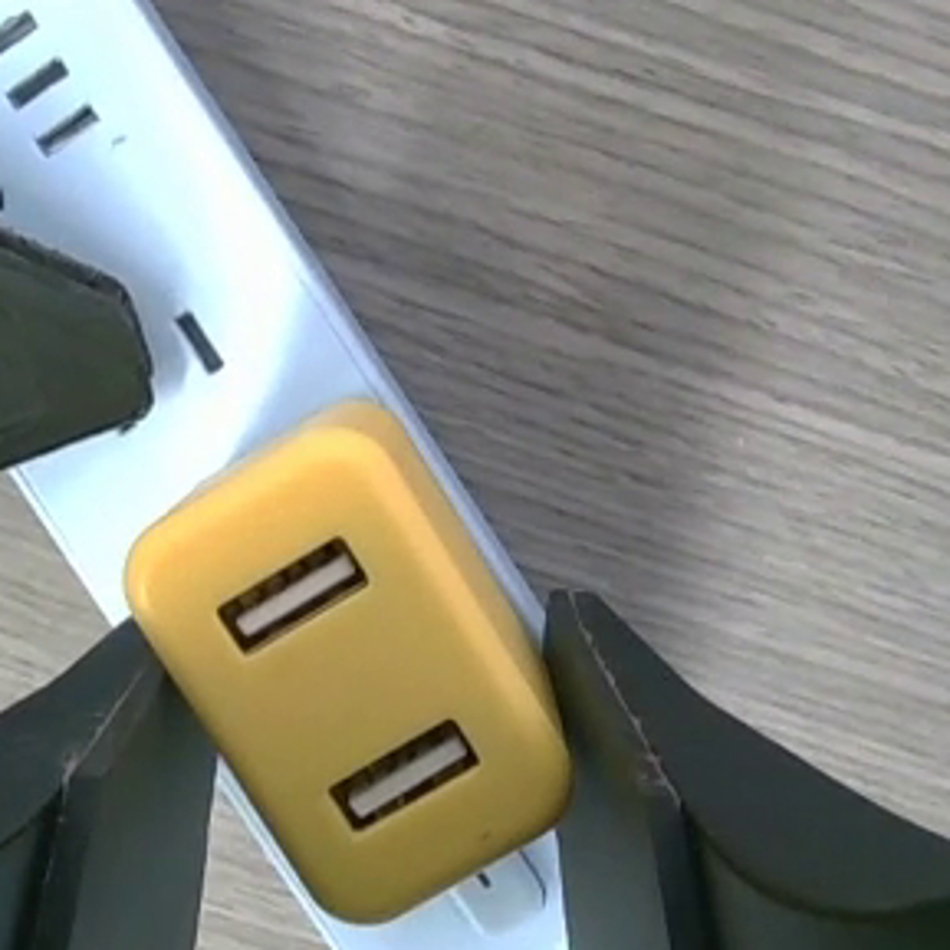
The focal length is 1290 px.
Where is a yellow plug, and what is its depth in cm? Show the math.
Pixel: (327, 613)
Edges: (237, 470), (482, 867)
Size in pixels = sqrt((482 - 237)^2 + (867 - 470)^2) = 467 px
True size: about 4.3 cm
Distance from the camera = focal length * true size / size in pixels = 1290 * 4.3 / 467 = 11.9 cm
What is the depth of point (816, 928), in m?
0.050
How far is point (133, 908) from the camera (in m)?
0.098
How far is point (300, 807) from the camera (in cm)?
11.7
